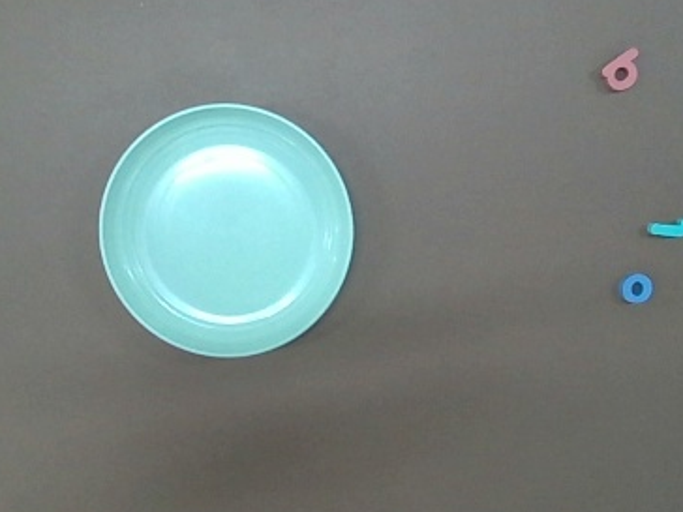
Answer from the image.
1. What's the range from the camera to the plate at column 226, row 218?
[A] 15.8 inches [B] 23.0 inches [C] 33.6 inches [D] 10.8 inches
[B]
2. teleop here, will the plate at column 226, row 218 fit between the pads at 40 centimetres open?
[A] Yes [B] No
[A]
